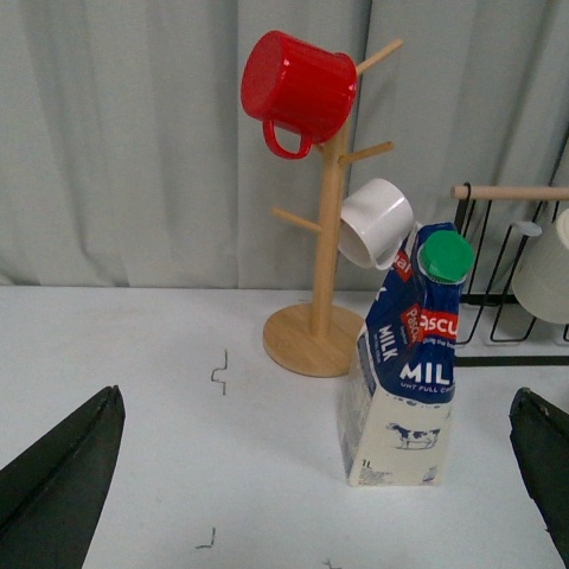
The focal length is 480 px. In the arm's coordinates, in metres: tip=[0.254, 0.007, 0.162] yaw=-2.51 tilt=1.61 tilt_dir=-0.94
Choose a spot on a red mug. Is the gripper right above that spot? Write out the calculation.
Red mug: pixel (298, 85)
Going straight down, the gripper lands: below the image
Error right in the image ≈ 0.014 m
Error up in the image ≈ 0.291 m
Image right, in the arm's axes = (cos(yaw), sin(yaw)) = (cos(-2.51), sin(-2.51)) = (-0.807, -0.590)
Image up, in the arm's axes = (-sin(yaw), cos(yaw)) = (0.590, -0.807)
Move = error right × image right + error up × image up = 0.014 × (-0.807, -0.590) + 0.291 × (0.590, -0.807) = (0.160, -0.243) m
Goal = tip + move = (0.254, 0.007) + (0.160, -0.243) = (0.414, -0.236) m
Distance to move = √(0.160² + (-0.243)²) = 0.291 m
Lined up (within 0.02 m)? 0.291 ≥ 0.02, so no
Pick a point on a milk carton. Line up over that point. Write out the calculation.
Milk carton: pixel (396, 408)
Going straight down, the gripper lands: below the image
Error right in the image ≈ 0.083 m
Error up in the image ≈ 0.160 m
Image right, in the arm's axes = (cos(yaw), sin(yaw)) = (cos(-2.51), sin(-2.51)) = (-0.807, -0.590)
Image up, in the arm's axes = (-sin(yaw), cos(yaw)) = (0.590, -0.807)
Move = error right × image right + error up × image up = 0.083 × (-0.807, -0.590) + 0.160 × (0.590, -0.807) = (0.027, -0.178) m
Goal = tip + move = (0.254, 0.007) + (0.027, -0.178) = (0.281, -0.171) m
Distance to move = √(0.027² + (-0.178)²) = 0.180 m
Already lined up (within 0.02 m)? 0.180 ≥ 0.02, so no
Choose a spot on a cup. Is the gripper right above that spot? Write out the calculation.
Cup: pixel (377, 213)
Going straight down, the gripper lands: below the image
Error right in the image ≈ 0.103 m
Error up in the image ≈ 0.361 m
Image right, in the arm's axes = (cos(yaw), sin(yaw)) = (cos(-2.51), sin(-2.51)) = (-0.807, -0.590)
Image up, in the arm's axes = (-sin(yaw), cos(yaw)) = (0.590, -0.807)
Move = error right × image right + error up × image up = 0.103 × (-0.807, -0.590) + 0.361 × (0.590, -0.807) = (0.130, -0.352) m
Goal = tip + move = (0.254, 0.007) + (0.130, -0.352) = (0.384, -0.345) m
Distance to move = √(0.130² + (-0.352)²) = 0.375 m
Lined up (within 0.02 m)? 0.375 ≥ 0.02, so no
